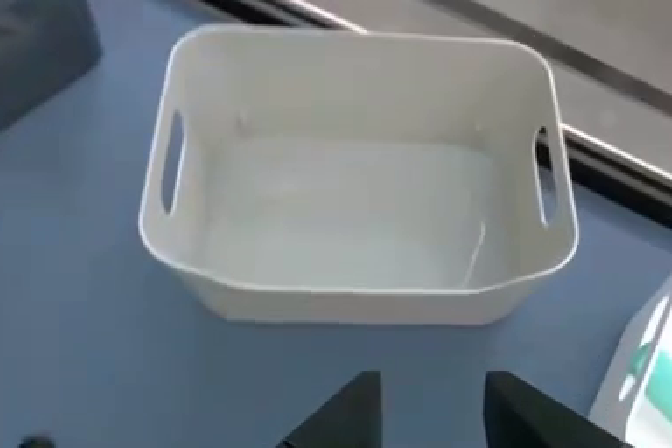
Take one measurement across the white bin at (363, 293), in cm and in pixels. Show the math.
Physical span ≈ 15.0 cm
Edges: (353, 322), (369, 33)
Span in the image = √((369 − 353)² + (322 − 33)²) = 289 px
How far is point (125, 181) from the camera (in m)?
0.34
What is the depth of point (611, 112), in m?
1.52
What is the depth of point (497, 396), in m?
0.10
